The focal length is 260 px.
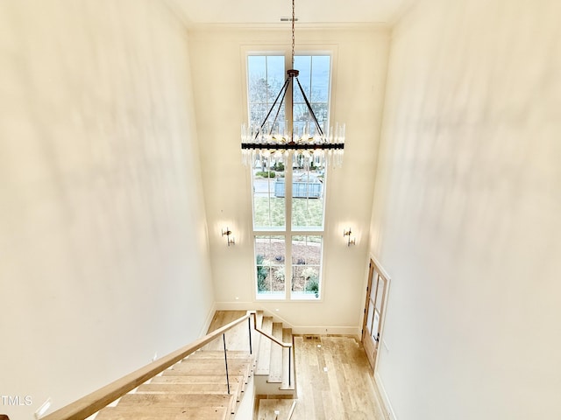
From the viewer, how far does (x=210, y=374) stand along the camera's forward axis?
3193 millimetres

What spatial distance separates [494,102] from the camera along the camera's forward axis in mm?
2184

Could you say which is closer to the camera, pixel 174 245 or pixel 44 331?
pixel 44 331

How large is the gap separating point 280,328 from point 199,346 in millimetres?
4169

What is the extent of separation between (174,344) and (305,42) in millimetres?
5303

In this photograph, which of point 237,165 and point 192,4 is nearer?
point 192,4

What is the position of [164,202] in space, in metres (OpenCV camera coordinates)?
(-1.59, -0.10, 3.53)

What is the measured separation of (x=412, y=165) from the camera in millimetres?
3676

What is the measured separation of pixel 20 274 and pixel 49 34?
1.65 metres

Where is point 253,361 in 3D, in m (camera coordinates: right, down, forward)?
(-0.40, 2.27, 3.84)

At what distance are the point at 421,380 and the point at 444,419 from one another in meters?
0.51

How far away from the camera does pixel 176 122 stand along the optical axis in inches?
156

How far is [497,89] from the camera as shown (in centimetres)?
216

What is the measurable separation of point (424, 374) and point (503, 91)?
3184 millimetres

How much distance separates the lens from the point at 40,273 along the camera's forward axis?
5.65 feet

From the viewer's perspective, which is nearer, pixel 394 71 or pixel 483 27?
pixel 483 27

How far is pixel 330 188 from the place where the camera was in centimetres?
522

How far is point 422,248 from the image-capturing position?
333 centimetres

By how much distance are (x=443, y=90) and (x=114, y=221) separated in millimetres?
3775

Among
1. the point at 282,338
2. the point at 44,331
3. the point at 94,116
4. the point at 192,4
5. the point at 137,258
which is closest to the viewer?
the point at 44,331

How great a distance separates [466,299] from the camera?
8.12 ft

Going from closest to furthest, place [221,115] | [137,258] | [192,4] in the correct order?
[137,258] → [192,4] → [221,115]

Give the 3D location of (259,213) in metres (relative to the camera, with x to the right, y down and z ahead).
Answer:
(-0.47, 0.07, 5.62)
